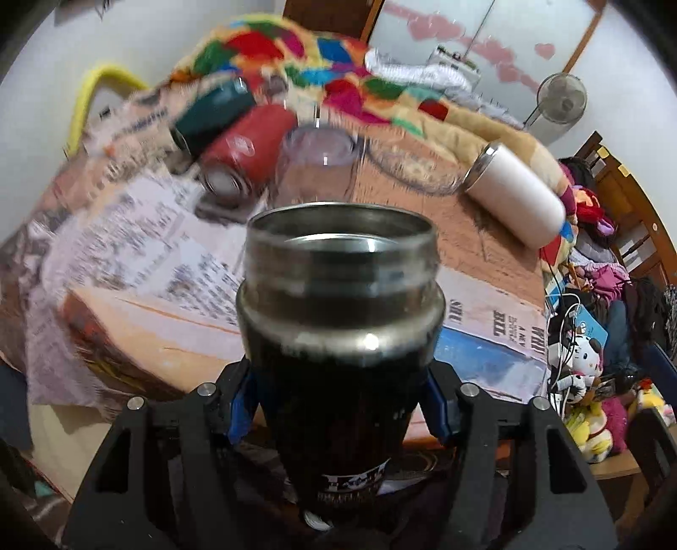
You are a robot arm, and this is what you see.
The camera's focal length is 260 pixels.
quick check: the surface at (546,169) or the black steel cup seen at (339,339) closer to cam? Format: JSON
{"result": "black steel cup seen at (339,339)"}
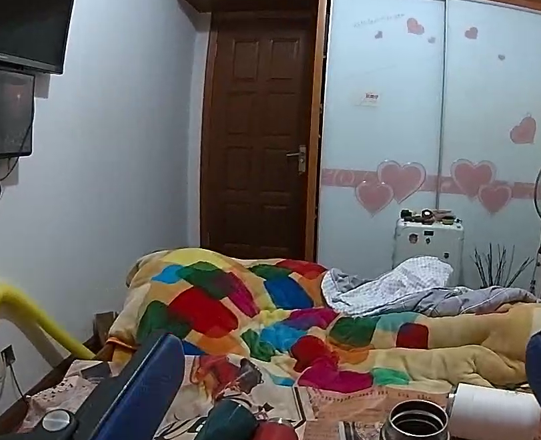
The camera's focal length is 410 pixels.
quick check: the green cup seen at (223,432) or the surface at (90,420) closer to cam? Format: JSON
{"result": "surface at (90,420)"}
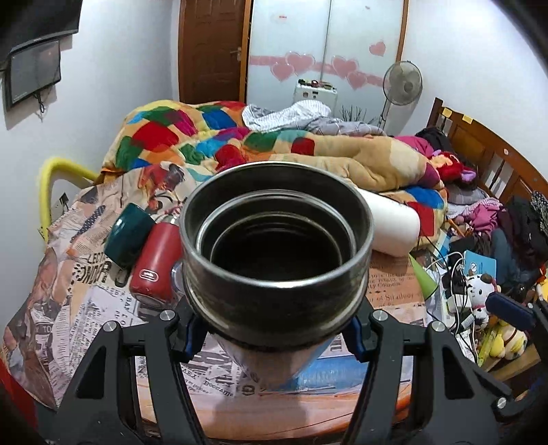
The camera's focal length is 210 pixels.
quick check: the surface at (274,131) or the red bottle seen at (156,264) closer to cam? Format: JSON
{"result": "red bottle seen at (156,264)"}
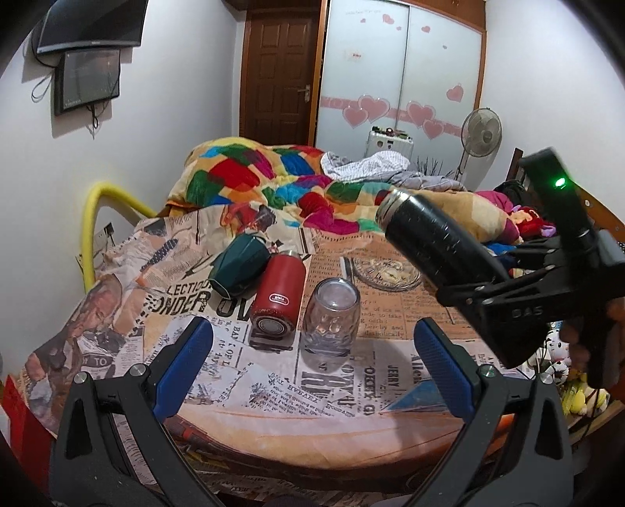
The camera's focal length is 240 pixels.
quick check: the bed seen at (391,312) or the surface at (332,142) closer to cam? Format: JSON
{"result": "bed seen at (391,312)"}
